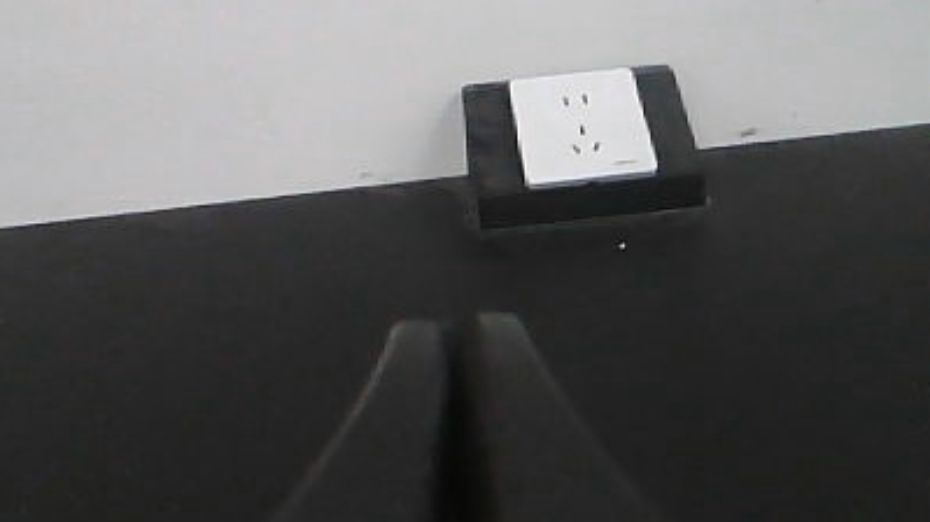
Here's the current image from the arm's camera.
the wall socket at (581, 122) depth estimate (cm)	76.2
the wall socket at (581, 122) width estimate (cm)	8.4
